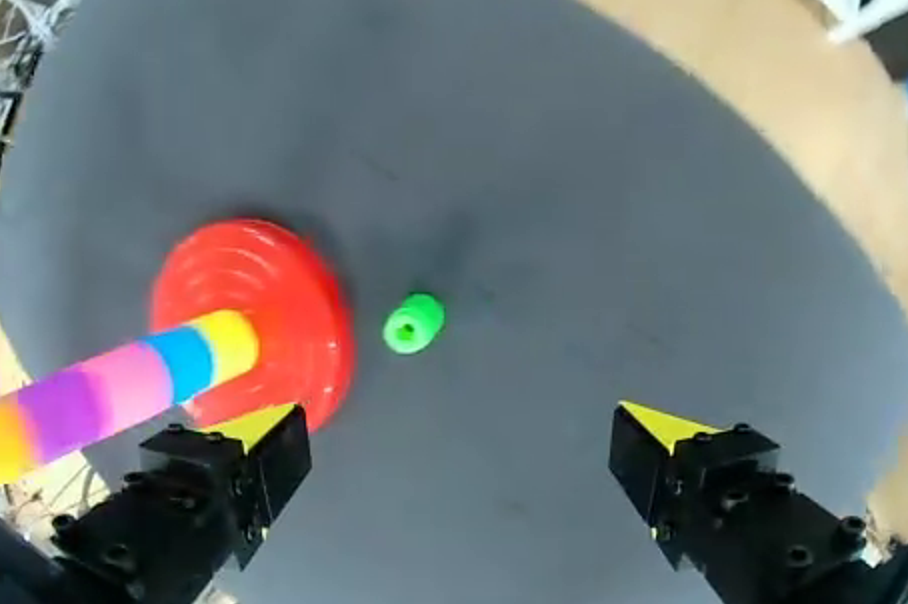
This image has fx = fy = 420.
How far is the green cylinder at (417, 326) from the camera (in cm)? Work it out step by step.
Real size ~ 2.7 cm
Opposite edges: (397, 306), (432, 341)
Apparent size = sqrt((432 - 397)**2 + (341 - 306)**2) = 49 px
Distance from the camera = focal length * real size / apparent size = 420 * 2.7 / 49 = 23.1 cm
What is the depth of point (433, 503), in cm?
28.4
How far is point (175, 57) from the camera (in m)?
0.275
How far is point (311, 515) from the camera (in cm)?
29.1
